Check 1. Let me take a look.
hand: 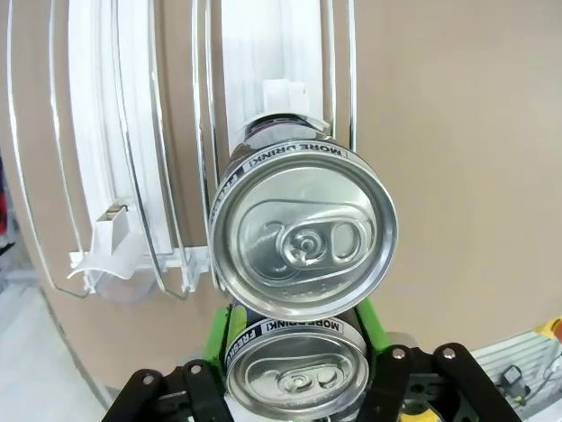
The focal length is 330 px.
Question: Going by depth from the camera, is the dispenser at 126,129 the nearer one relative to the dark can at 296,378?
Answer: No.

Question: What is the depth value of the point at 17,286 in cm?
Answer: 121.7 centimeters.

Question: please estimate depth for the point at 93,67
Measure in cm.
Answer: 19.2 centimeters.

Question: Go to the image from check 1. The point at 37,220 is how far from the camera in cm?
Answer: 23.4 centimeters.

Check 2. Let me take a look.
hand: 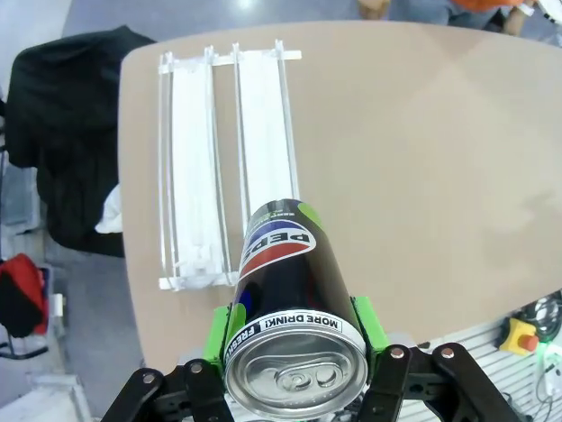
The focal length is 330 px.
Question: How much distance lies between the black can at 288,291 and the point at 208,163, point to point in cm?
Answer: 41.2 centimeters.

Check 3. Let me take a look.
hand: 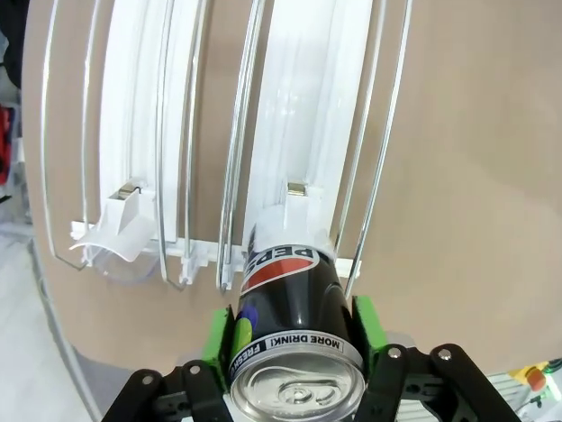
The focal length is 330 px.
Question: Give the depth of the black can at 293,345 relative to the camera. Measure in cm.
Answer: 10.3 centimeters.

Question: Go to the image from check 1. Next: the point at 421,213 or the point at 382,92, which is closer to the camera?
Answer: The point at 382,92.

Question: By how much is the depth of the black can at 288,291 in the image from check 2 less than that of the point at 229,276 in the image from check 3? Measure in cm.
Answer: 14.3 centimeters.

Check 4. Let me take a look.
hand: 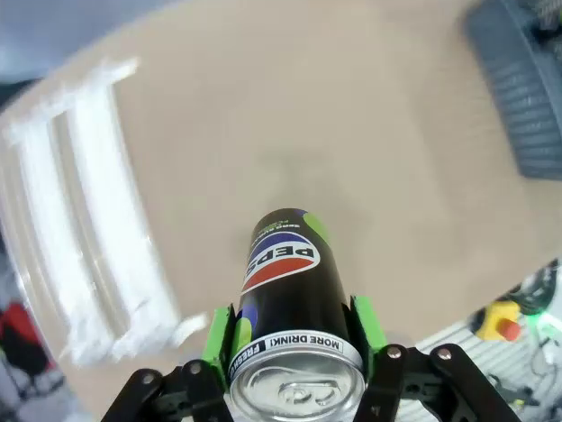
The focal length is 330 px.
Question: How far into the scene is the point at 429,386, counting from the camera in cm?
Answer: 9.7 centimeters.

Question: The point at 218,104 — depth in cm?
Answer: 39.9 centimeters.

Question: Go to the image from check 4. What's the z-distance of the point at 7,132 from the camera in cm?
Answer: 39.5 centimeters.

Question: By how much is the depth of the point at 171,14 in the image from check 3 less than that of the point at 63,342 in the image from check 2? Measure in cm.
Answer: 109.9 centimeters.

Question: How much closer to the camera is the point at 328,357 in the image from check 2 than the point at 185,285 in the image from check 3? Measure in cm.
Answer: 16.6 centimeters.

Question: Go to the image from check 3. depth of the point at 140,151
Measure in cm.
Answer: 22.2 centimeters.

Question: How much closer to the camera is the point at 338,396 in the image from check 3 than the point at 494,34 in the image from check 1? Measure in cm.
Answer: 9.2 centimeters.

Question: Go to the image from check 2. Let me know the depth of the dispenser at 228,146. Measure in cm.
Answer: 50.7 centimeters.

